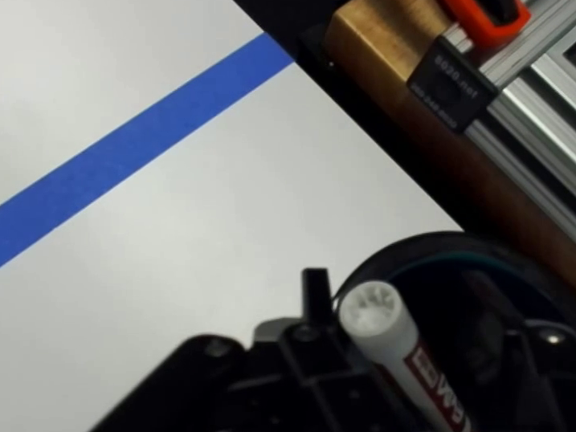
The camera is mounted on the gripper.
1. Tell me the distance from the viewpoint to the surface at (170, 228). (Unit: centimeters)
27 cm
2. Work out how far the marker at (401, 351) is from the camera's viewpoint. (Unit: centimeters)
17 cm
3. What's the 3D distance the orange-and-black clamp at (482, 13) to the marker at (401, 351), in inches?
7 in
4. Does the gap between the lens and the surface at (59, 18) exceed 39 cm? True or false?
false
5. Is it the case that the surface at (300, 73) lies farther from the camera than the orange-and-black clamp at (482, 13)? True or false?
true
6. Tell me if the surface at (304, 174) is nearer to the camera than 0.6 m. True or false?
true
